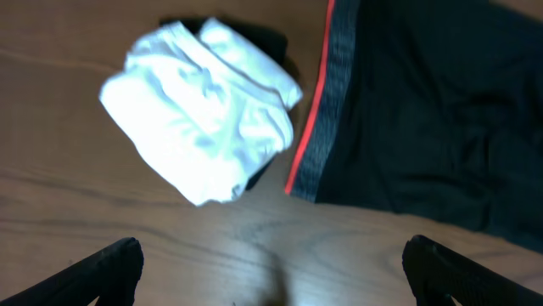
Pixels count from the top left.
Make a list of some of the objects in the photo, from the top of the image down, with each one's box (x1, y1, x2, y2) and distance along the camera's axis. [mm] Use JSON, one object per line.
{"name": "dark cloth", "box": [291, 0, 543, 252], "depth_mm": 393}
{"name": "white crumpled cloth", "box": [100, 19, 302, 205], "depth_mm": 337}

